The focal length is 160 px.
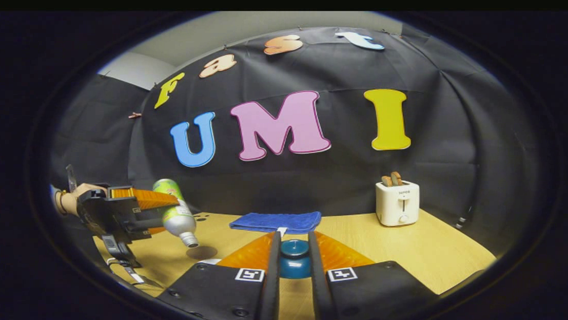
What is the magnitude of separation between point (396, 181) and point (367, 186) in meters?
0.121

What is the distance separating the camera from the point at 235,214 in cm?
69.4

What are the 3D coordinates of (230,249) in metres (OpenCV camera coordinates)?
(-0.168, 0.292, 0.367)

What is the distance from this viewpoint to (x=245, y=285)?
0.153ft

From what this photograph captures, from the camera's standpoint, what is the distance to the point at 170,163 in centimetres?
73.7

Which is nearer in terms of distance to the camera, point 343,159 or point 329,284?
point 329,284

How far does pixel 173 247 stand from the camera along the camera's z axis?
1.112 feet

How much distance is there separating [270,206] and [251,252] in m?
0.547

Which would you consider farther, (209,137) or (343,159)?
(209,137)

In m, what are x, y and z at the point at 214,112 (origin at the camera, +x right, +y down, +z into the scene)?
(-0.310, -0.252, 0.606)

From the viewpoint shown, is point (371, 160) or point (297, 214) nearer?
point (371, 160)

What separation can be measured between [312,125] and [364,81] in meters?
0.286

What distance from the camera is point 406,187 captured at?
0.326m

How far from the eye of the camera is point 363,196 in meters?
0.503

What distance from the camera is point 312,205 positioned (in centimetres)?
56.8

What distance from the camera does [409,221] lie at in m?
0.307

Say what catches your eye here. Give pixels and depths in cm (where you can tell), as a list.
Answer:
- tilted water bottle [177, 212]
- wooden table [425, 250]
- blue teacup lid [294, 246]: 11.0 cm
- folded blue cloth [275, 221]: 55.5 cm
- white toaster [397, 203]: 33.1 cm
- coaster [201, 252]: 33.3 cm

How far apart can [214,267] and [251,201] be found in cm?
60.5
